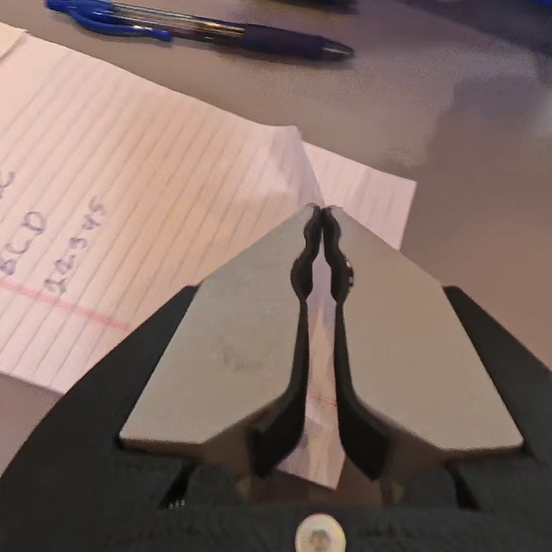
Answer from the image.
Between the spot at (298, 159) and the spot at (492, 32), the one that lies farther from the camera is the spot at (492, 32).
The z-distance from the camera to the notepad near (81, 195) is 0.17 m.
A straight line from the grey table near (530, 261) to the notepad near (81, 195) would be 0.19 m long.
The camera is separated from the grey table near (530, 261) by 0.18 m.
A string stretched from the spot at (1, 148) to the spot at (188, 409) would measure 0.16 m.
